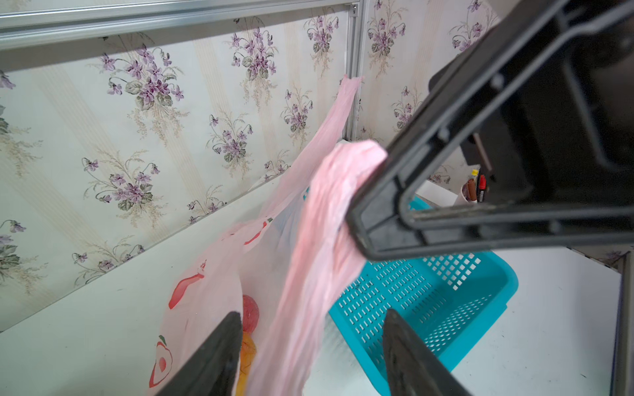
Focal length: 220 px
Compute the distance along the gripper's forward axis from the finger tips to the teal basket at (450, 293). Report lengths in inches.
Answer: 8.7 inches
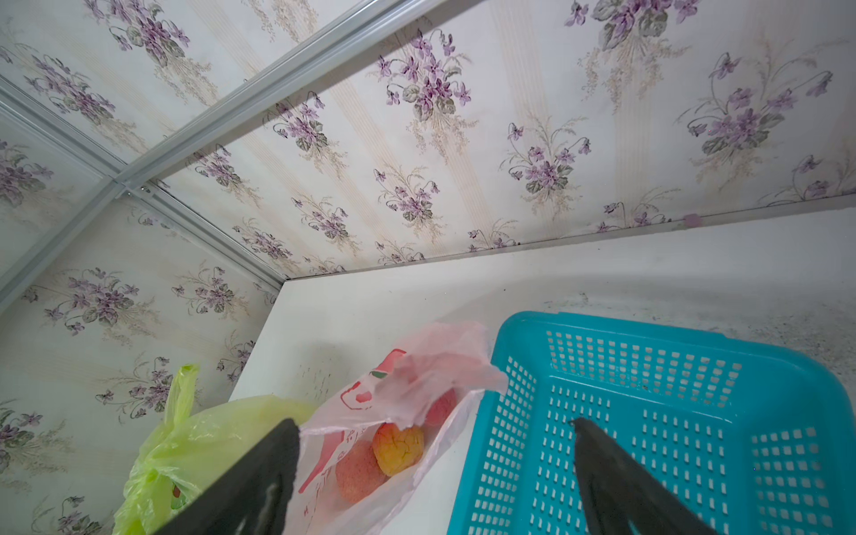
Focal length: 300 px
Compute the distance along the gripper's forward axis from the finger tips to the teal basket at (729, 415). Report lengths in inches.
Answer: 6.0 inches
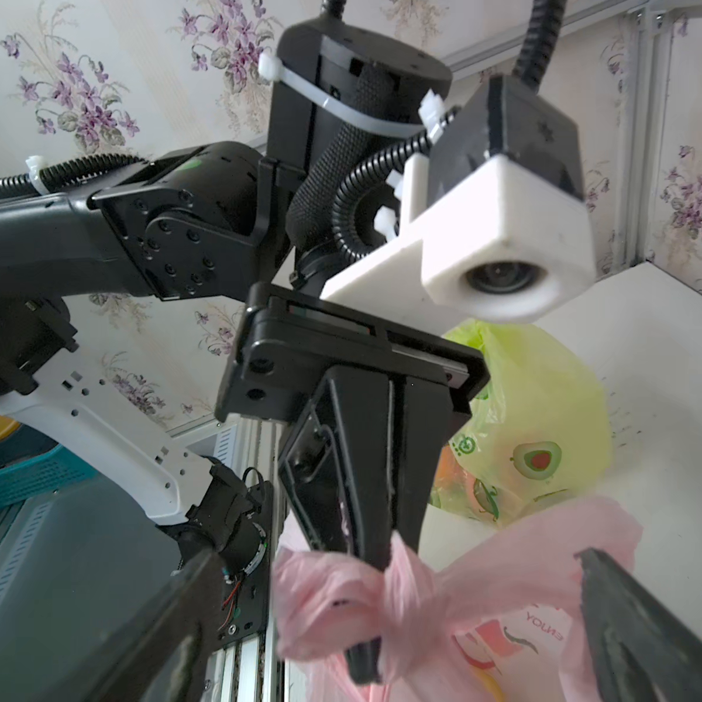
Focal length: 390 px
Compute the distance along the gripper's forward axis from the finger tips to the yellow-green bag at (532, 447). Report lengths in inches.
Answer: 9.5 inches
